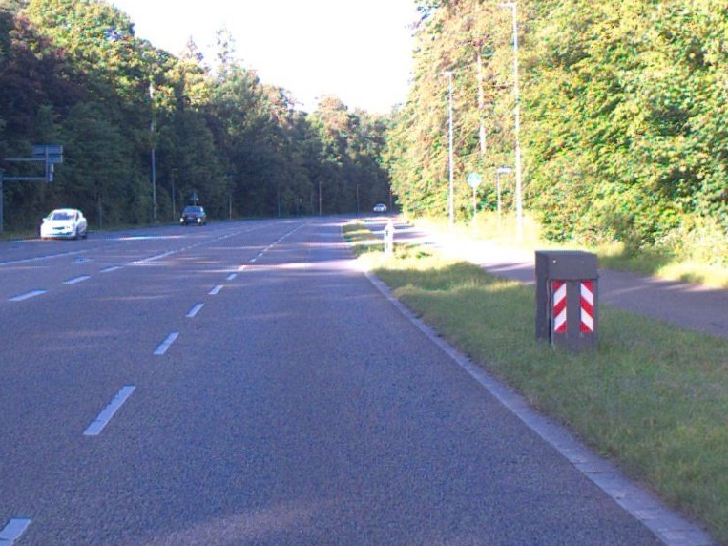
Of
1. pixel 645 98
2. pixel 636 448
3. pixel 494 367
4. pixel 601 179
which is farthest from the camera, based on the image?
pixel 601 179

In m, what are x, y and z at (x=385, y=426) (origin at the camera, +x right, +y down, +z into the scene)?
(0.15, 1.06, 11.28)

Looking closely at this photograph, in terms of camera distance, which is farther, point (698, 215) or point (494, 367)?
point (698, 215)

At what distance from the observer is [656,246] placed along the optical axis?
36.6 metres

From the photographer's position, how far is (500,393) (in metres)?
13.5

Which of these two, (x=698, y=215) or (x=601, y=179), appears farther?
(x=601, y=179)

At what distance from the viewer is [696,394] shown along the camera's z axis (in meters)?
12.8

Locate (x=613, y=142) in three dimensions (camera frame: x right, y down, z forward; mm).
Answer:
(6788, -3392, 42383)

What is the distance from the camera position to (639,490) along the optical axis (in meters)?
8.89

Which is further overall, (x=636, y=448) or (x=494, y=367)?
(x=494, y=367)

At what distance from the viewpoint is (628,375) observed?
45.3 feet

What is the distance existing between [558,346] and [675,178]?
22553mm

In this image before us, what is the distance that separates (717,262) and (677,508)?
2364 centimetres

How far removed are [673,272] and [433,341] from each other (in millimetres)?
14115

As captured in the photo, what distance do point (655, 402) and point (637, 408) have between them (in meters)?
0.48

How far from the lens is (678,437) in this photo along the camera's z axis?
401 inches

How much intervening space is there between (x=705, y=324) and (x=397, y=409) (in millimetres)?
9453

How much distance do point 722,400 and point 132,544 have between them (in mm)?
6373

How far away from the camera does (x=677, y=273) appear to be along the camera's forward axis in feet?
103

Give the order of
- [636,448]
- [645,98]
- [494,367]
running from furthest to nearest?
1. [645,98]
2. [494,367]
3. [636,448]

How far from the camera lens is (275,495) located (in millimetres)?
8508

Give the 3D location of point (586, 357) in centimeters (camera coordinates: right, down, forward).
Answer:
(218, 79, 1532)

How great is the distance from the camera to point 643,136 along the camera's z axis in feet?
126
